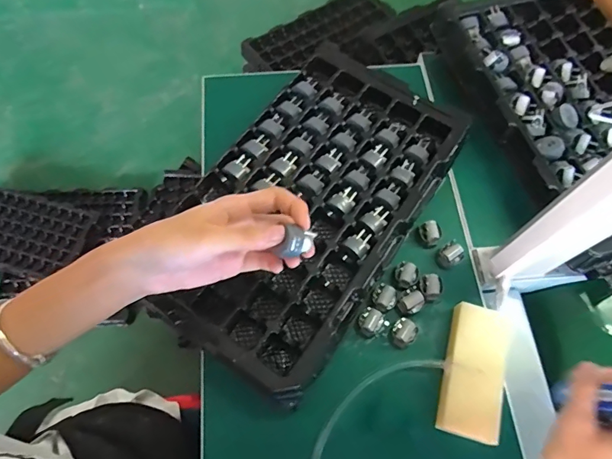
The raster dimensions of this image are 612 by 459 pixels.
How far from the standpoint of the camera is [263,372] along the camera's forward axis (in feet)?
1.20

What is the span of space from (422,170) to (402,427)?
25.9 cm

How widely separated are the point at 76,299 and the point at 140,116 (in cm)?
135.0

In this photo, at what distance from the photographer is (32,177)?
54.88 inches

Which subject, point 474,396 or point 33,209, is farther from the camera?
point 33,209

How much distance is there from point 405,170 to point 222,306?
0.24m

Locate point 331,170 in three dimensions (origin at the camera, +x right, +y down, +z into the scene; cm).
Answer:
(2.7, -6.5, 47.3)

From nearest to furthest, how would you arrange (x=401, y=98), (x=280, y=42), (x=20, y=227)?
1. (x=401, y=98)
2. (x=280, y=42)
3. (x=20, y=227)

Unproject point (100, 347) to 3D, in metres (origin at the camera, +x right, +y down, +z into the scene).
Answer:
(-0.549, 0.315, 1.156)

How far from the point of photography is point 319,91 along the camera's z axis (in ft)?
1.64

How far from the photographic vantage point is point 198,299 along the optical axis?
1.308ft

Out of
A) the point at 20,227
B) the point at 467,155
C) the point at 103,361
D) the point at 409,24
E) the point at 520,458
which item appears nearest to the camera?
the point at 520,458

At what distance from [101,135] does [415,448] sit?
1.49 m

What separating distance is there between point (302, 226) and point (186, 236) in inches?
3.24

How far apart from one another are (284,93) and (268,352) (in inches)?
11.19

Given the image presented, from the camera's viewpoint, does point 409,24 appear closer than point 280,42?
Yes

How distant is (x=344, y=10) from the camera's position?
103.6cm

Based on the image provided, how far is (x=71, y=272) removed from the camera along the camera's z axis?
0.32m

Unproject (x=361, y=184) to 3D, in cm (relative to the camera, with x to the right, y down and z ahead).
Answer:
(5.8, -4.7, 45.6)

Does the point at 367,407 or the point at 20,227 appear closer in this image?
the point at 367,407

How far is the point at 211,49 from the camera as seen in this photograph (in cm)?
154.4

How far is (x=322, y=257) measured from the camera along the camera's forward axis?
41.5 cm

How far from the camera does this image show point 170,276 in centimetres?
32.2
